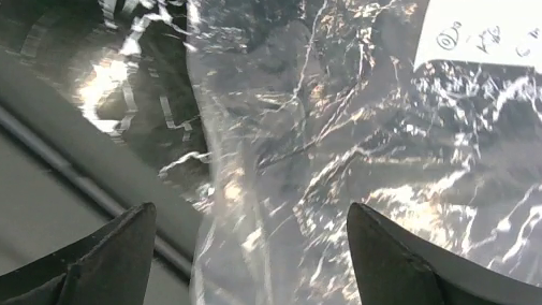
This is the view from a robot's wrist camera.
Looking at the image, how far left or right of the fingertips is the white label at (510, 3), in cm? right by 12.5
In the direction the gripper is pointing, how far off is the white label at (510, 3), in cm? 10.5
